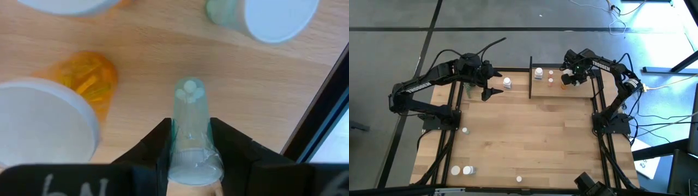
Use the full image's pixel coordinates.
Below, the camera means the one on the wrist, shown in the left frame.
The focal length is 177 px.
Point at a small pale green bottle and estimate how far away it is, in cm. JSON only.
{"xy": [191, 136], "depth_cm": 8.8}
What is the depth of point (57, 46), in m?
0.113
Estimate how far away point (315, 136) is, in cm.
19.4
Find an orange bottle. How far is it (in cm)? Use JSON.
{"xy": [89, 81], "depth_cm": 11.0}
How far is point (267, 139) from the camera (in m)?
0.165
